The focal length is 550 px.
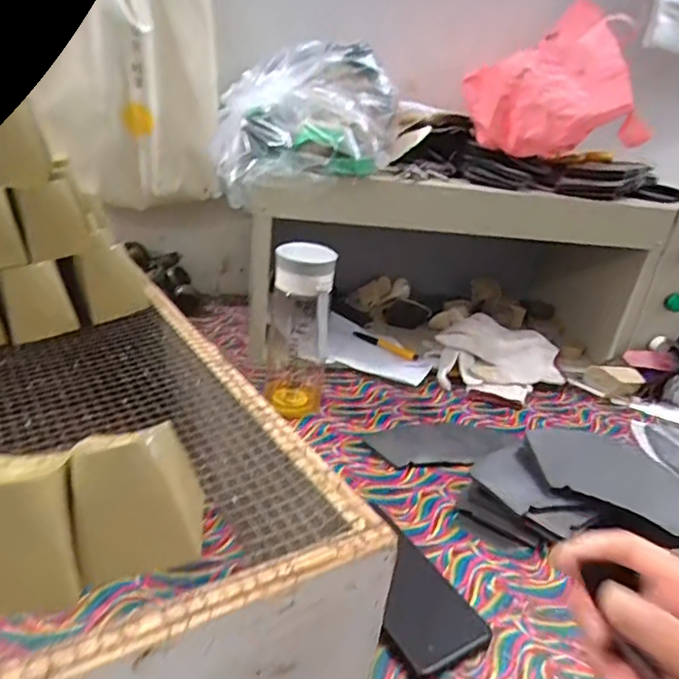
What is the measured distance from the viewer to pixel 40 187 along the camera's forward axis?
1.710 feet

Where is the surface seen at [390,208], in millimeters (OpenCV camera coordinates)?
(67, -173, 732)

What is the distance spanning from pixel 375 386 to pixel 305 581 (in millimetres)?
502

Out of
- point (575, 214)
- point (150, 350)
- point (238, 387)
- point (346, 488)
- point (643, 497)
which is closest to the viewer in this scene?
point (346, 488)

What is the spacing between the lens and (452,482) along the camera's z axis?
0.613 meters

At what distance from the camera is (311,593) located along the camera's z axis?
0.297 meters

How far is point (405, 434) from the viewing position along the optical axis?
0.676 meters

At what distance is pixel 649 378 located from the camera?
82.9cm

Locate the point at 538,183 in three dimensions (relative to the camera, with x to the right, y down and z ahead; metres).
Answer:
(0.276, -0.217, 0.769)

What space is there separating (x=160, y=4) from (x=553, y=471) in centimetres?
79.0

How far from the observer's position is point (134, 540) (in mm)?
272

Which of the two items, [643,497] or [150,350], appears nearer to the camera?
[150,350]

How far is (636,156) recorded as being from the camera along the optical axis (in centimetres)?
82.5

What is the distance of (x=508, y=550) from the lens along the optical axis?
0.527 metres

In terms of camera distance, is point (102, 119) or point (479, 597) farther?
point (102, 119)

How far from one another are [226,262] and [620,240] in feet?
2.075

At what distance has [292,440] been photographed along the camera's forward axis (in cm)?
40.0

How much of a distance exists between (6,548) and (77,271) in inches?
13.95

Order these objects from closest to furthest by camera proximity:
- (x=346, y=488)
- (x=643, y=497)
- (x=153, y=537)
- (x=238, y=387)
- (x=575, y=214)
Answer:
1. (x=153, y=537)
2. (x=346, y=488)
3. (x=238, y=387)
4. (x=643, y=497)
5. (x=575, y=214)

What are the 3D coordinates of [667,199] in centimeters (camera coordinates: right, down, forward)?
(48.9, -20.8, 82.6)

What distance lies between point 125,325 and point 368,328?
1.552 ft

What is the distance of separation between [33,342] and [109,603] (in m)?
0.350

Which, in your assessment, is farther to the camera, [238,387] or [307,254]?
[307,254]
